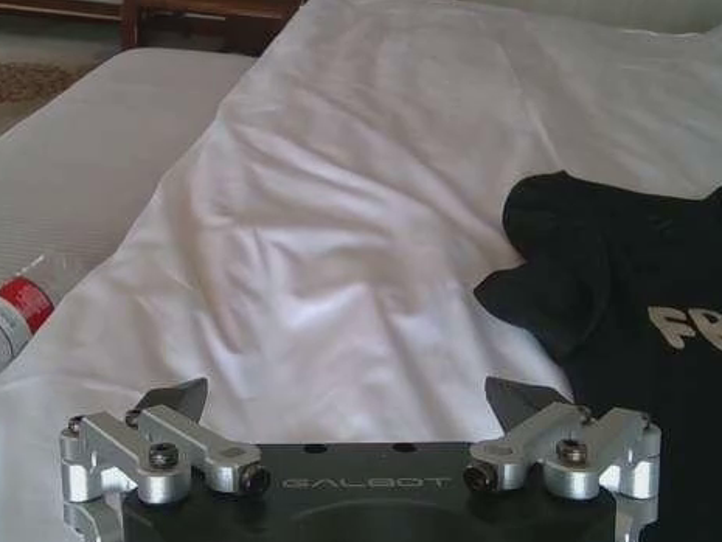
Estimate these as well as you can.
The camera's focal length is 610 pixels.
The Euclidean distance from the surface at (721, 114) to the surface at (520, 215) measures 0.598 m.
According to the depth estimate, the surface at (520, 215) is 0.544 m from the camera.
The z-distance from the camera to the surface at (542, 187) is 0.589 m.
